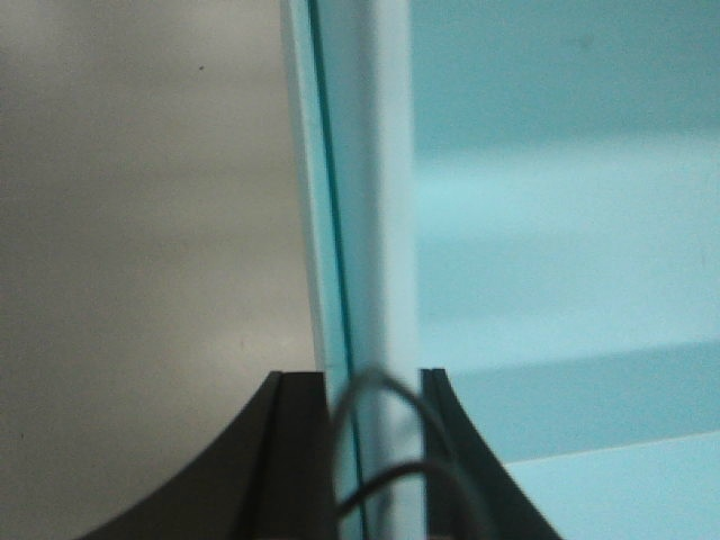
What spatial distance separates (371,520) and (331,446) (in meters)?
0.012

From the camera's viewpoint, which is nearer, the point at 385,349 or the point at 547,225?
the point at 385,349

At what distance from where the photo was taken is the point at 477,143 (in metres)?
0.211

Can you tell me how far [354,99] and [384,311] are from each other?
0.101ft

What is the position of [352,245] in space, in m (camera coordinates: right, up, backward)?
(0.001, 0.000, -0.089)

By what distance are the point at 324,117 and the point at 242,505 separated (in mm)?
65

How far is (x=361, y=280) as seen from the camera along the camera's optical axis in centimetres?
8.5

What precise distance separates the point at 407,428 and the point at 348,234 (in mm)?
32

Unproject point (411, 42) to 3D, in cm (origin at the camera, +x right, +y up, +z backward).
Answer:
(2.3, 7.4, -20.3)

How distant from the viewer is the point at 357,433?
9.0cm

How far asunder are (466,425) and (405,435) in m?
0.010

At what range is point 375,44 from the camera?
2.84 inches

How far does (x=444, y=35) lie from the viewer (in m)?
0.203

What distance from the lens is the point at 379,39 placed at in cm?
7.2

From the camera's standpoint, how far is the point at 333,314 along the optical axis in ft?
0.326

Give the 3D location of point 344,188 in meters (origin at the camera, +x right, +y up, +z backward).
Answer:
(0.000, 0.009, -0.091)

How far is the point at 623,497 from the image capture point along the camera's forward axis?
8.24 inches

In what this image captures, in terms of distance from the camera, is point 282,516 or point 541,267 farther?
point 541,267

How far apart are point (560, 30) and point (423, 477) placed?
0.175m

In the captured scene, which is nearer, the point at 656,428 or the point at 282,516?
the point at 282,516

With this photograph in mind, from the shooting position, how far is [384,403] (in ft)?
0.281
